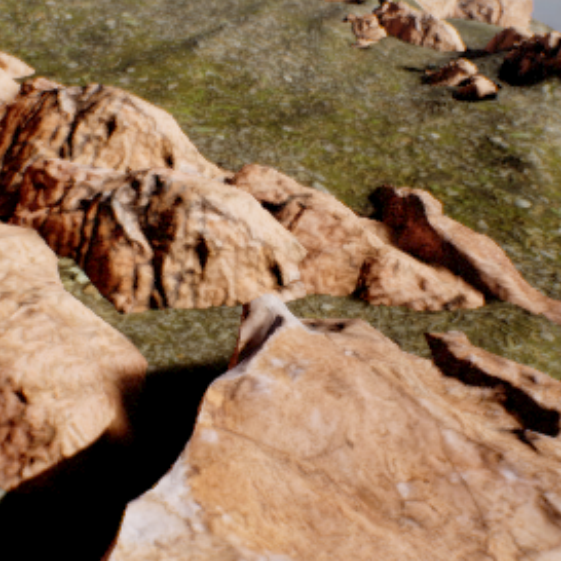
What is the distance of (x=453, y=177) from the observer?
189ft

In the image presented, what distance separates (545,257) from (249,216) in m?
21.5

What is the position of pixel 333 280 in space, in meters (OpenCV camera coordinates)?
(3.40, -0.13, 41.77)

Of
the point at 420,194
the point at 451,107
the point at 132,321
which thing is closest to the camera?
the point at 132,321

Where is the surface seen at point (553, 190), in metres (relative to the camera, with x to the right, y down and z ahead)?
(23.49, -7.94, 56.20)

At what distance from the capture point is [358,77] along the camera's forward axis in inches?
3087

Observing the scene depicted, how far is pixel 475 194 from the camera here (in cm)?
5493

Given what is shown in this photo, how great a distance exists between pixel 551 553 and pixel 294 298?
23.7 m

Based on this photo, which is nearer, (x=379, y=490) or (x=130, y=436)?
(x=379, y=490)

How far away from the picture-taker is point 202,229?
129 feet

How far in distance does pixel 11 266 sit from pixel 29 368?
9782 mm

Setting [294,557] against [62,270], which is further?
[62,270]

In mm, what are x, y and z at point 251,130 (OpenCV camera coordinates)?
(-2759, -14637, 62700)

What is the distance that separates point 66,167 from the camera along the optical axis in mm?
43146

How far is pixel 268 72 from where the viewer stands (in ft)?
250

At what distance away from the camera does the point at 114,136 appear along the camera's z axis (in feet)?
163

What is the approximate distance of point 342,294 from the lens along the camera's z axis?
41569 mm

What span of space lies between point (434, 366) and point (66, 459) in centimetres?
1819

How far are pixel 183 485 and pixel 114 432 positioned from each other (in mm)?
11107

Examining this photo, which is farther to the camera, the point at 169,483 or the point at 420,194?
the point at 420,194

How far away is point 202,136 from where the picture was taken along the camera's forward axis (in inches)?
2381

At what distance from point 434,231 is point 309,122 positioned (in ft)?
84.7

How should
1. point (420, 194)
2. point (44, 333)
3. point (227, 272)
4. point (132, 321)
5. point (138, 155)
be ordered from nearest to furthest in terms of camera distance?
point (44, 333) < point (132, 321) < point (227, 272) < point (138, 155) < point (420, 194)
